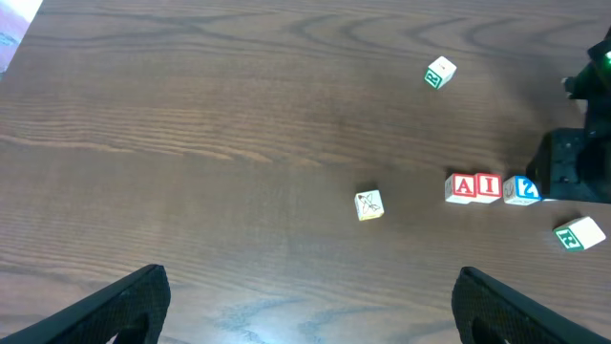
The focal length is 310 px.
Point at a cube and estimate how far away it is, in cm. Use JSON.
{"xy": [579, 234], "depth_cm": 36.4}
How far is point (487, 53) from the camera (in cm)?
49.6
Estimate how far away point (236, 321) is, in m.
0.387
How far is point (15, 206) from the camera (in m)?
0.463
